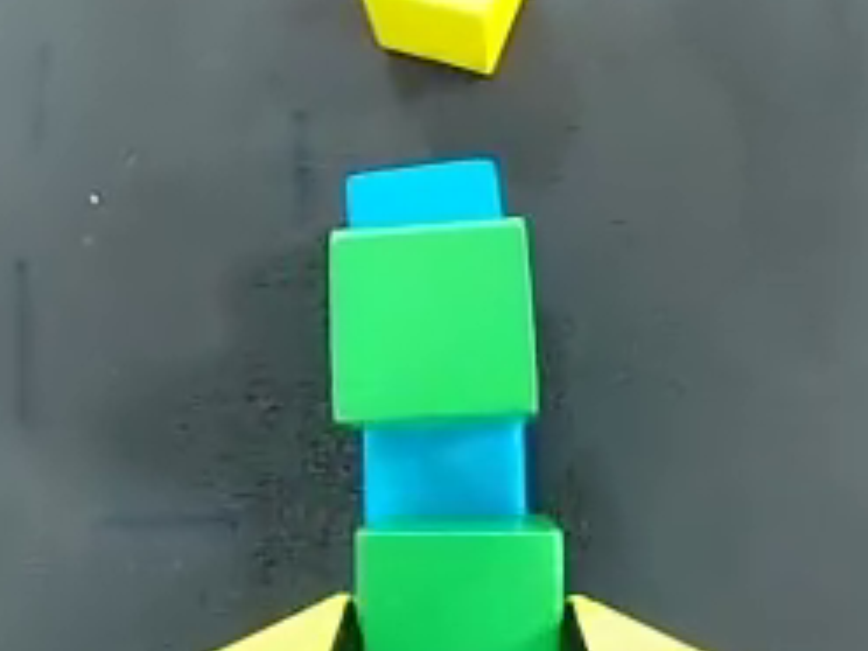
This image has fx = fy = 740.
width of the green cube @ x=428, y=295 in scene: 3.0 centimetres
the green cube @ x=428, y=295 range from camera: 11.1 centimetres
